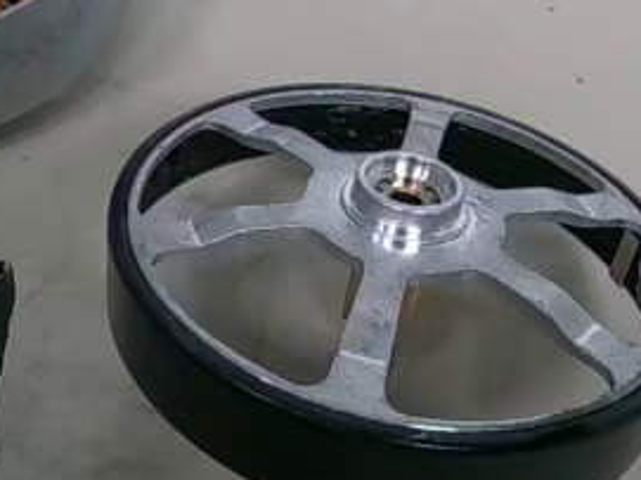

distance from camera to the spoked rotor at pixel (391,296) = 12.6 cm
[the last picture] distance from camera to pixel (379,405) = 11.2 cm
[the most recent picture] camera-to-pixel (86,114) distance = 18.0 cm
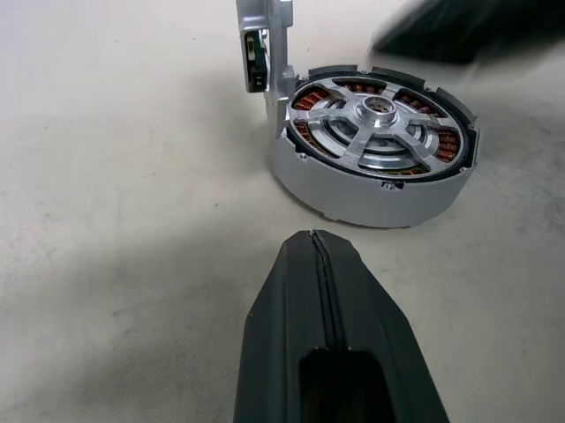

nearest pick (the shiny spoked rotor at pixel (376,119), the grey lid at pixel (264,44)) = the grey lid
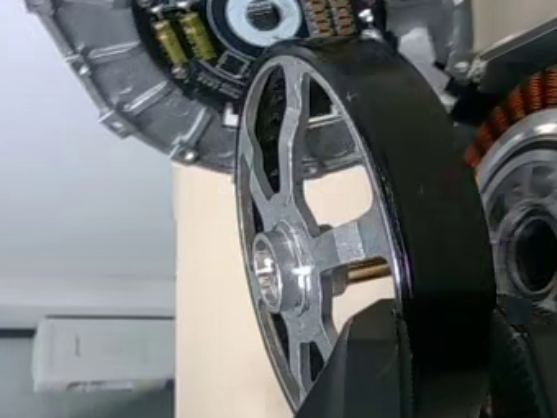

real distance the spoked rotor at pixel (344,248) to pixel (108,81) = 7.1 cm
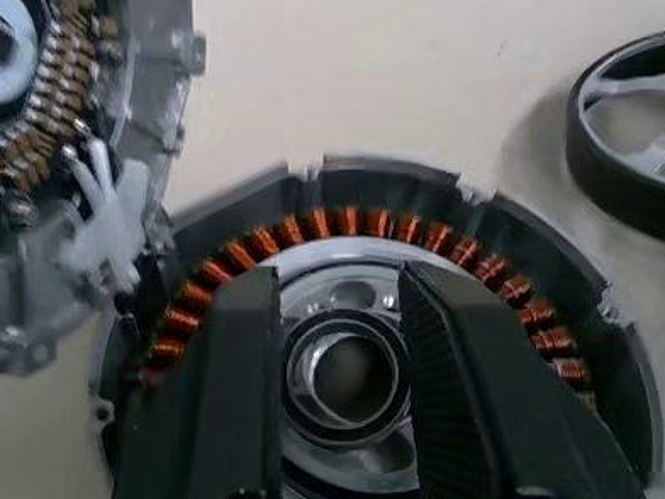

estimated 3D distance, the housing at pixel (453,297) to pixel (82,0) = 7.5 cm
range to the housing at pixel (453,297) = 8.6 cm
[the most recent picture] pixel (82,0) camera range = 10.4 cm
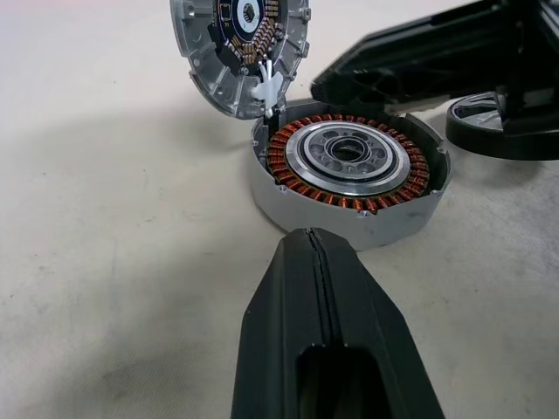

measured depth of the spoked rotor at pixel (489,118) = 20.1 cm
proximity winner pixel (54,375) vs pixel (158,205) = pixel (54,375)
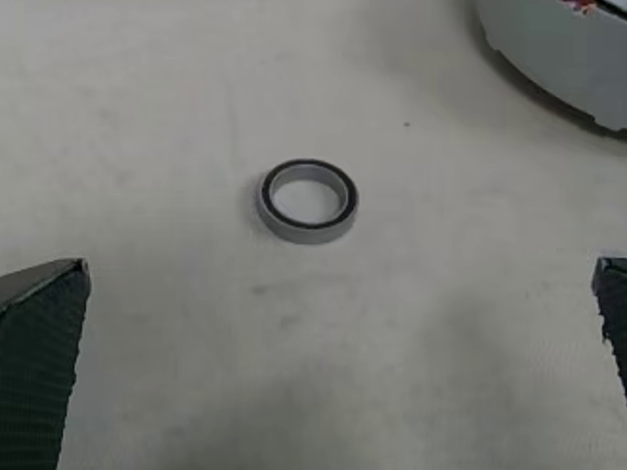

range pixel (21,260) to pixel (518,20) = 12.0 cm
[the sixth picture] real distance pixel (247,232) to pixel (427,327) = 3.8 cm
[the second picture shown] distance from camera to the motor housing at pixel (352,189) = 13.2 cm
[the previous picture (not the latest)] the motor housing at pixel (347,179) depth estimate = 15.1 cm
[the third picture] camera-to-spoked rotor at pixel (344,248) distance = 12.5 cm
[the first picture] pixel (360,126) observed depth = 16.3 cm
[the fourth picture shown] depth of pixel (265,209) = 13.7 cm
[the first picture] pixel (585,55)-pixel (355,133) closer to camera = pixel (355,133)
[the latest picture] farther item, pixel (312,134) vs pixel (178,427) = pixel (312,134)
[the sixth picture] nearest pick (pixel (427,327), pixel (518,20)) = pixel (427,327)
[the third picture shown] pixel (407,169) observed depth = 9.0 cm
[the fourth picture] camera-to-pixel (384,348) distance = 11.8 cm
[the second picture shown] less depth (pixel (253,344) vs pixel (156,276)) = pixel (253,344)
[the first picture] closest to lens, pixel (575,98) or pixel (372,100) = pixel (372,100)
